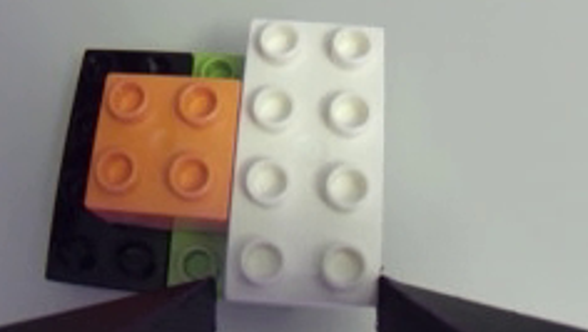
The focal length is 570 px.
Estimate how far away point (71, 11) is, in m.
0.172
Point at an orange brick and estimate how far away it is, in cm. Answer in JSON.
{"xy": [168, 113], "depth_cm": 11.8}
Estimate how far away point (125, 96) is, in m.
0.119
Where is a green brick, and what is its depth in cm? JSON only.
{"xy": [222, 63], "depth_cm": 14.4}
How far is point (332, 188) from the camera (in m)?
0.112
